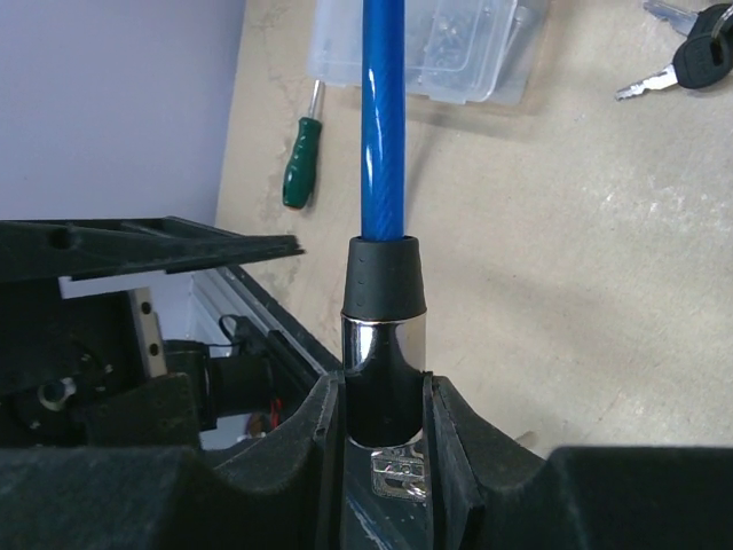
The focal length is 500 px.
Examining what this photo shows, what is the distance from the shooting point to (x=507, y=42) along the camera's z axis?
0.27m

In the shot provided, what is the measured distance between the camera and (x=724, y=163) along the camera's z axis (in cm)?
20.6

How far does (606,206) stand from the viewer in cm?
25.0

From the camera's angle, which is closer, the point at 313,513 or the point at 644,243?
the point at 313,513

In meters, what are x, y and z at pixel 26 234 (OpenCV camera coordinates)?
(-0.115, -0.014, 0.174)

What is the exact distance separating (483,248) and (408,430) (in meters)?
0.20

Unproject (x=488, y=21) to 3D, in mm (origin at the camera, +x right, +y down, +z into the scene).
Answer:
(67, -139, 269)

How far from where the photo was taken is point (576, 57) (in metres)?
0.26

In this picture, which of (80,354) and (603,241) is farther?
(603,241)

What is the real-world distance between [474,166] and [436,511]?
0.26 meters

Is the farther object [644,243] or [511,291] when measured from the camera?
[511,291]

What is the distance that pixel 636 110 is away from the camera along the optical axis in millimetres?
238

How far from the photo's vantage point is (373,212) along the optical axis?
139mm

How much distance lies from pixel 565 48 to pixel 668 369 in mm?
179

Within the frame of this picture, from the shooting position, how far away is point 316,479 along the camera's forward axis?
0.08 m

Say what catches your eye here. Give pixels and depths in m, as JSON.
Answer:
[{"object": "black-headed keys", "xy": [707, 52], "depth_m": 0.203}, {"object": "green screwdriver", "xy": [299, 150], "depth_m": 0.474}]

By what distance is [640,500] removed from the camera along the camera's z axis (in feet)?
0.10

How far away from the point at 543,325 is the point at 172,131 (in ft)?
1.89
